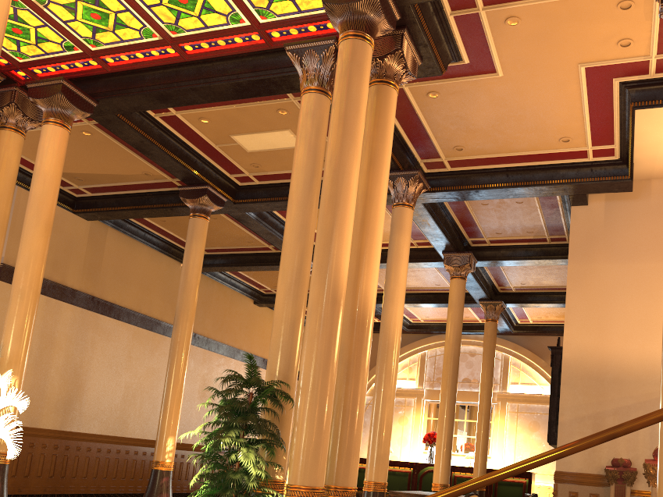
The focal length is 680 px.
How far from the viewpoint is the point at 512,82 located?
9126 millimetres

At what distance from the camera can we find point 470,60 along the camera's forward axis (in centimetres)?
881

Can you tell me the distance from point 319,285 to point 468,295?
13.1m

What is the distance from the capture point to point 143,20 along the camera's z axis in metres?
8.91

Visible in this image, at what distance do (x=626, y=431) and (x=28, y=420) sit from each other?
13.0 metres

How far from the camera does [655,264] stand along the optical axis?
10.9 m

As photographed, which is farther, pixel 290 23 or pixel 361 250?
pixel 290 23

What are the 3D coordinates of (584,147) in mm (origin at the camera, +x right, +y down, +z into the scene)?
(3834, -1519, 10467)

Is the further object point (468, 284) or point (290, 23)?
point (468, 284)

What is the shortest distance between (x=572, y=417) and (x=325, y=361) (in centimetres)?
620

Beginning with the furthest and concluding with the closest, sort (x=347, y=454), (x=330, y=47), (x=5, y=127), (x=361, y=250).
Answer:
(x=5, y=127)
(x=330, y=47)
(x=361, y=250)
(x=347, y=454)

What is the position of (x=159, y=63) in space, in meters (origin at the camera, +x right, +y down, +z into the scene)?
(-2.27, -2.38, 9.67)

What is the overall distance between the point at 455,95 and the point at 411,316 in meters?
13.6

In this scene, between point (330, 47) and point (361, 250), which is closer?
point (361, 250)

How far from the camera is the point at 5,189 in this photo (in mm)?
10006

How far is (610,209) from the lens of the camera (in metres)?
11.5

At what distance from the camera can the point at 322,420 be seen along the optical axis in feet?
19.9

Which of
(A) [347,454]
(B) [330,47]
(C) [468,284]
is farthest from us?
(C) [468,284]

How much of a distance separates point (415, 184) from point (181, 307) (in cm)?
464

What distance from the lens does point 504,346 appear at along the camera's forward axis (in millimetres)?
22269

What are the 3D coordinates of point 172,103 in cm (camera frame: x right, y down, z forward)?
(-223, -198, 1013)

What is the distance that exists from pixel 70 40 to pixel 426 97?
465cm

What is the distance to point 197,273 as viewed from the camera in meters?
12.6
